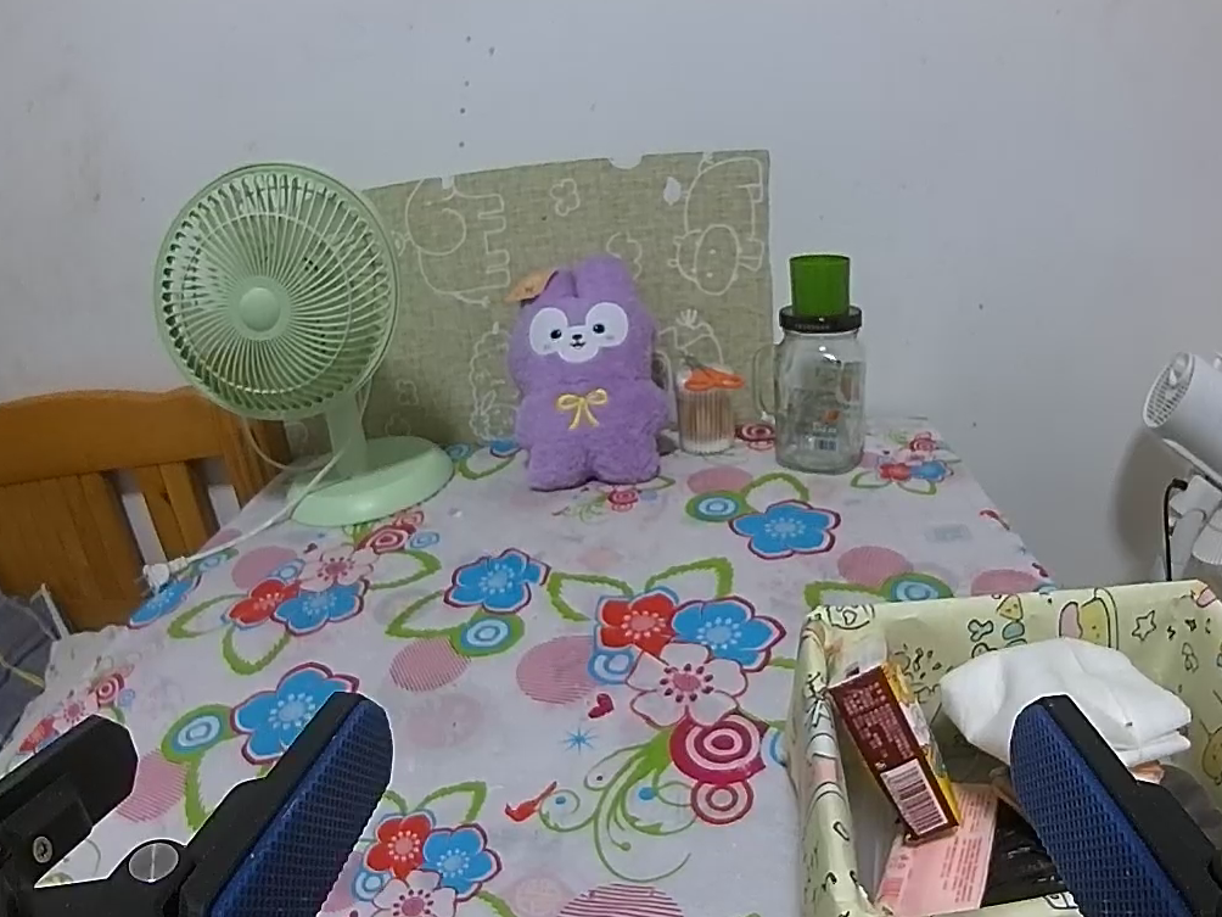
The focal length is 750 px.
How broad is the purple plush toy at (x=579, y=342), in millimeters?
126
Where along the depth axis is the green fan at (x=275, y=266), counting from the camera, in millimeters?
493
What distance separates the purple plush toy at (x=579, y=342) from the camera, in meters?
0.658
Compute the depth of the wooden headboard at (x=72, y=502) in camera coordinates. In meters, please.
0.762
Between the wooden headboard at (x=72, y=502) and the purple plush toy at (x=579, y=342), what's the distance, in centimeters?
77.4
